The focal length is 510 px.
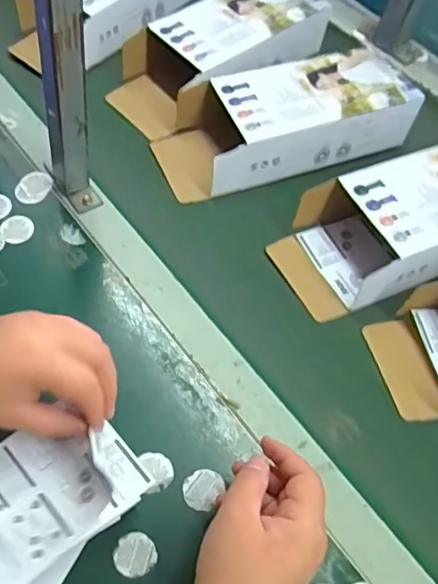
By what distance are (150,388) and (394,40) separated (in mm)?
521

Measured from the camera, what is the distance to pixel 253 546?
0.972ft

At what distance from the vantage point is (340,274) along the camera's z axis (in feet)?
1.74

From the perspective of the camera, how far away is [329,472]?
1.338 ft

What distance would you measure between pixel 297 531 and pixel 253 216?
0.33 metres

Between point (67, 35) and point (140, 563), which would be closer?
point (140, 563)

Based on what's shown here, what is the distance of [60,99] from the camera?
1.490ft

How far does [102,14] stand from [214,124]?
191 mm

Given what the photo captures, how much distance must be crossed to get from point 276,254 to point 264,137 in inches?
4.46

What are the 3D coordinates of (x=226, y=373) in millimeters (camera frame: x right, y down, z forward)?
(2, 74, 442)

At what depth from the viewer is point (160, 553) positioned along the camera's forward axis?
0.35m

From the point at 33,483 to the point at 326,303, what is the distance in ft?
1.03

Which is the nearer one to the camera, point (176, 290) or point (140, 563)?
point (140, 563)

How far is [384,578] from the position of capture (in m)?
0.37

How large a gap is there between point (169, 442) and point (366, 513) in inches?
6.11

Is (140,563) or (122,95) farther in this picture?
(122,95)

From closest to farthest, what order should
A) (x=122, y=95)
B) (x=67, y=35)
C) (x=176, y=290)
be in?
(x=67, y=35)
(x=176, y=290)
(x=122, y=95)

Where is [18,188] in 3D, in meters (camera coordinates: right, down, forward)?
(-0.212, -0.105, 0.521)

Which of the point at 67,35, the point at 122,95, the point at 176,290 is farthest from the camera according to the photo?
the point at 122,95

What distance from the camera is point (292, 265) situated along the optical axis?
1.726ft

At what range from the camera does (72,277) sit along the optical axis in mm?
472

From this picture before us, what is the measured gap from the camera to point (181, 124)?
0.61 metres

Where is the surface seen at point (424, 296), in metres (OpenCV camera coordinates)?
(0.162, 0.014, 0.493)
